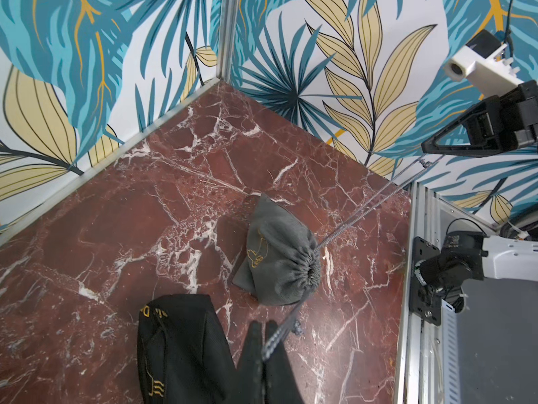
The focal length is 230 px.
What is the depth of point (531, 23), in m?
0.433
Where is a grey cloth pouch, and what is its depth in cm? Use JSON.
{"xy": [279, 270], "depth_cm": 37.2}
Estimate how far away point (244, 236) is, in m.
0.492
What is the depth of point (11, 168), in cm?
36.5
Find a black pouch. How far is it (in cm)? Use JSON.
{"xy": [186, 365], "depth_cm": 29.1}
